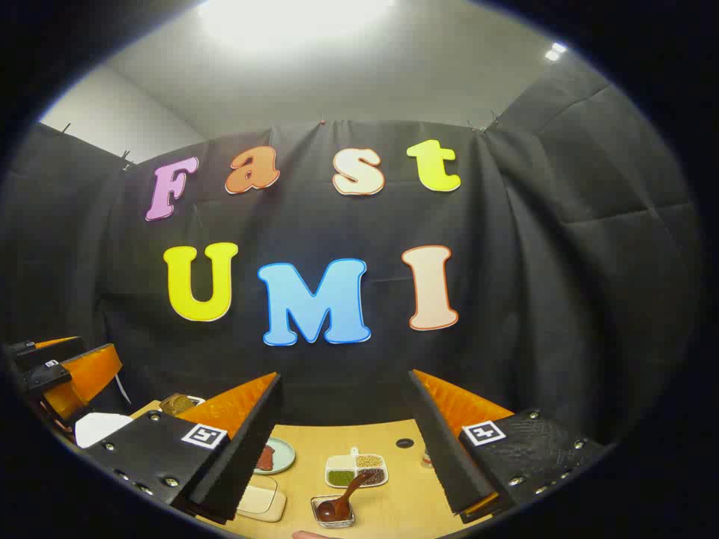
Prompt: Tell me how far into the scene the desk near (386, 442) sits, measured from the camera.
[A] 52.5 cm
[B] 32.6 cm
Response: A

Prompt: Need depth of the surface at (348, 147) from the camera.
[A] 41.1 cm
[B] 84.8 cm
Response: B

Prompt: Which of the two, the surface at (531, 174) or the surface at (354, 139), is further from the camera?
[A] the surface at (531, 174)
[B] the surface at (354, 139)
Response: B

Prompt: At what distance from the camera does the surface at (217, 257) appear?
[A] 50.5 cm
[B] 35.2 cm
[C] 103.6 cm
[D] 72.3 cm
Response: D

Prompt: how far apart the desk near (386, 442) and the surface at (232, 178)
[A] 116.7 cm
[B] 232.6 cm
Response: A

